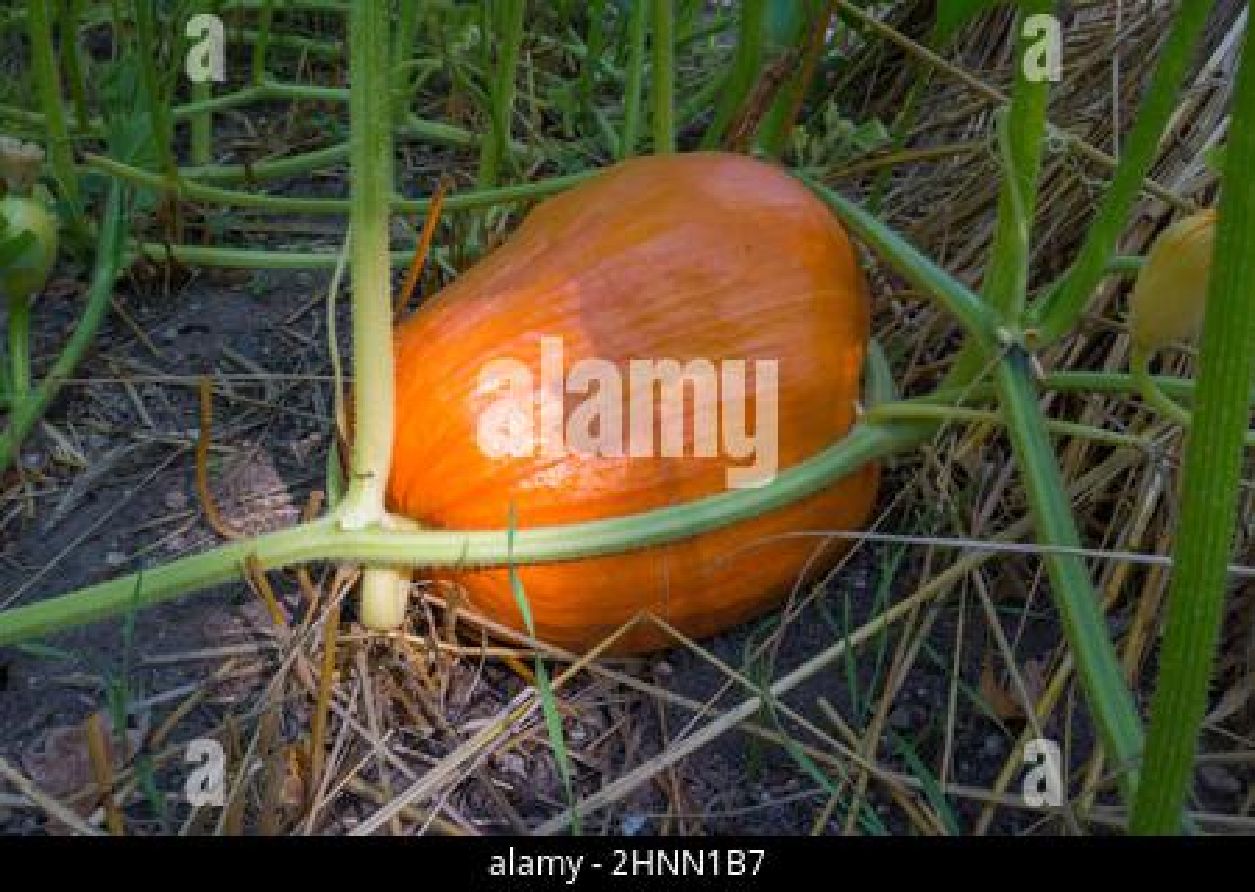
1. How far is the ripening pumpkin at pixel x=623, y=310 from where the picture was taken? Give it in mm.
Looks like 1185 mm.
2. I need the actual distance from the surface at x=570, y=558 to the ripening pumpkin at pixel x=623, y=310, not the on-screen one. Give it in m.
It's about 0.137 m.
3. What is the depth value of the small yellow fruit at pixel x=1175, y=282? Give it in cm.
It's about 105.1 cm away.
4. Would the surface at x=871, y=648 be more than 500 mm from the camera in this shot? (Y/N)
Y.
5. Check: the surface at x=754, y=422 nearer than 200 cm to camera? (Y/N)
Y.
